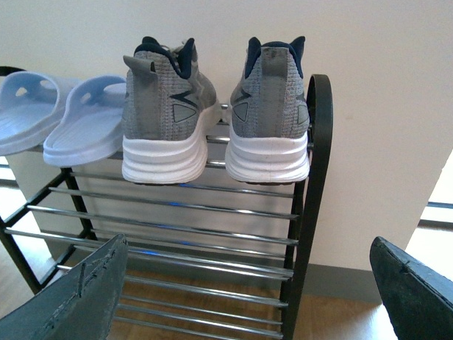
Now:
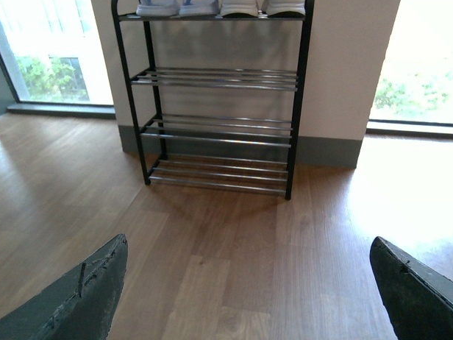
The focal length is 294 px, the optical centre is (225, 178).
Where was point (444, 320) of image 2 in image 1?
on the gripper
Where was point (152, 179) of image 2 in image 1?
hidden
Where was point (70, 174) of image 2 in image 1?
hidden
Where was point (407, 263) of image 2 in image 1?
on the gripper
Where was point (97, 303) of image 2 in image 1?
on the gripper
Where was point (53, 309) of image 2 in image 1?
on the gripper
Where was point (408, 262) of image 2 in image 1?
on the gripper
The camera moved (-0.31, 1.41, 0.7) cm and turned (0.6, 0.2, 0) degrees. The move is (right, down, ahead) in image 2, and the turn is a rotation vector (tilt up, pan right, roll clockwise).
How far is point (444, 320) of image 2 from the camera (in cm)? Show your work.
In image 1: it moves with the camera, so can't triangulate
Depth ≈ 7.0 cm
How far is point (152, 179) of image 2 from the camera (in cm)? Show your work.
In image 1: hidden, so can't triangulate
Depth ≈ 108.3 cm
